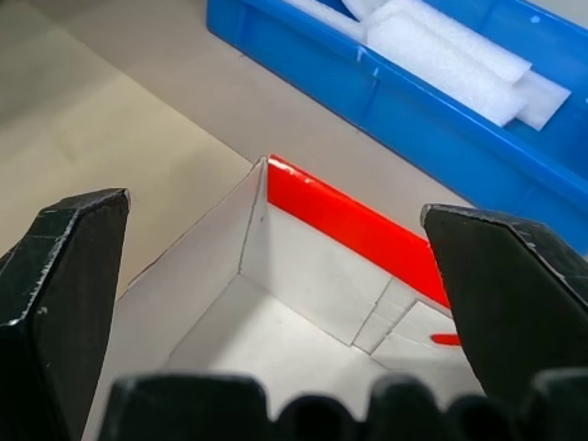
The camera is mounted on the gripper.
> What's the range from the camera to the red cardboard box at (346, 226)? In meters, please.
around 0.204 m
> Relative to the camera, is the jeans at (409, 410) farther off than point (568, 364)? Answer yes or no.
no jeans in view
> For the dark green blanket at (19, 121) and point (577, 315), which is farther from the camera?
no dark green blanket in view
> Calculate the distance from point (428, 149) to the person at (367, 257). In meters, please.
no person in view
